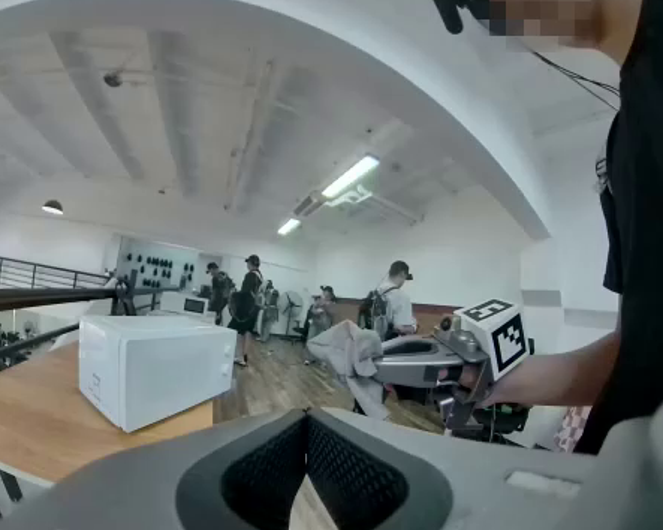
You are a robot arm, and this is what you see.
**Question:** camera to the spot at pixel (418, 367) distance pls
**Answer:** 22.7 cm.

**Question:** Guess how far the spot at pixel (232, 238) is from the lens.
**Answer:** 553.5 cm.

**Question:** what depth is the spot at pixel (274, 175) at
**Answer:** 431.7 cm.

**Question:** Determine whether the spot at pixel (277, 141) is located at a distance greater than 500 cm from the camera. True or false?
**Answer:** False.

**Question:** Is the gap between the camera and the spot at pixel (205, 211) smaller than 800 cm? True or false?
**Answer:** True.

